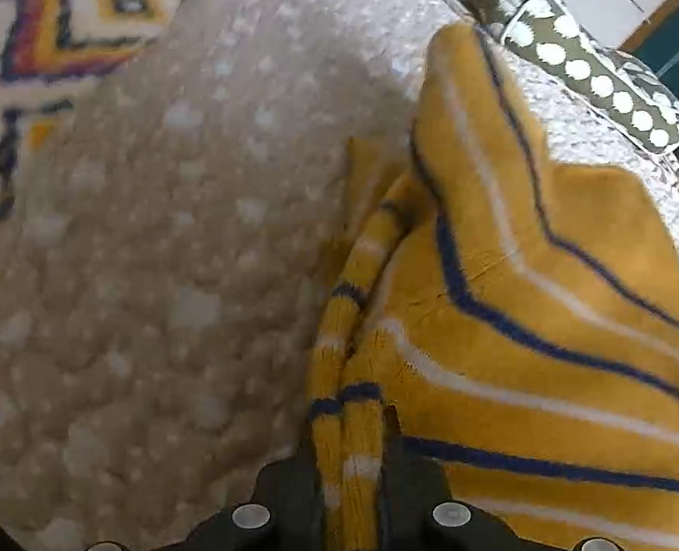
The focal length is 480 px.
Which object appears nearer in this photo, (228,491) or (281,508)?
(281,508)

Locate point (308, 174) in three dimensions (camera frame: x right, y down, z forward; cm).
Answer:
(-1.4, -4.7, 21.9)

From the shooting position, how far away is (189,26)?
24.5 cm

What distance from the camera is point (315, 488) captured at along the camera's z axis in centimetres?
8.5

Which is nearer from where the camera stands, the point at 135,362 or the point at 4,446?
the point at 4,446

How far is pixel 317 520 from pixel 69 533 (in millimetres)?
74

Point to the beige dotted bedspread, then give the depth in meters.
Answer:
(168, 243), 0.161 meters

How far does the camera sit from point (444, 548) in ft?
0.225

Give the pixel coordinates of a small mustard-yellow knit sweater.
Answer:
[542,313]

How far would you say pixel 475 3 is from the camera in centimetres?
60.8

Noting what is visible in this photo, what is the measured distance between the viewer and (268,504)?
0.264 feet

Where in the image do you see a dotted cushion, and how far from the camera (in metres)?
(589, 72), 0.581 metres

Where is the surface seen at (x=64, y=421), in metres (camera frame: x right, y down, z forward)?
(-0.077, 0.039, 0.113)

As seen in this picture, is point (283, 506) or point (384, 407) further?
point (384, 407)

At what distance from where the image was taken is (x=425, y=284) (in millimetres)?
140

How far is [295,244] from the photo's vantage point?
19.0cm

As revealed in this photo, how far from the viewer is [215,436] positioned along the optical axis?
0.134 m

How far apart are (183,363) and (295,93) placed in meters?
0.171

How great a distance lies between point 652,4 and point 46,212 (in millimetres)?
2365

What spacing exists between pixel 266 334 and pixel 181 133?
0.318 feet
